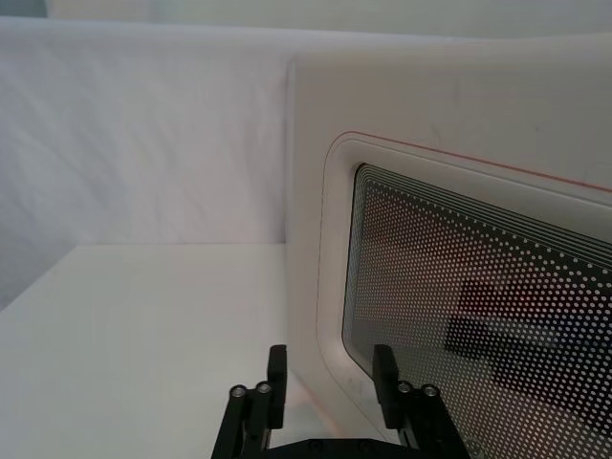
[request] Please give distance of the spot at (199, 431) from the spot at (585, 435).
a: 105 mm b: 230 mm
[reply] b: 230 mm
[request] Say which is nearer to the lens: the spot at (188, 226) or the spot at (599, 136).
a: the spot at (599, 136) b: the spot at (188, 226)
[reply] a: the spot at (599, 136)
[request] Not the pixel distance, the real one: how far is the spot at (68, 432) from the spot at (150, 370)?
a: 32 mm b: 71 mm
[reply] b: 71 mm
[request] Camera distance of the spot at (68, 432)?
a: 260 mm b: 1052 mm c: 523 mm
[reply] a: 260 mm
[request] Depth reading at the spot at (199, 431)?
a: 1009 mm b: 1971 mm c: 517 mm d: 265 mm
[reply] d: 265 mm
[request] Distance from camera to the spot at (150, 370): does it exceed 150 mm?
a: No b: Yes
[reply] b: Yes
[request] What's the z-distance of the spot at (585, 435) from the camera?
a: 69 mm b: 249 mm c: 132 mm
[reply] c: 132 mm
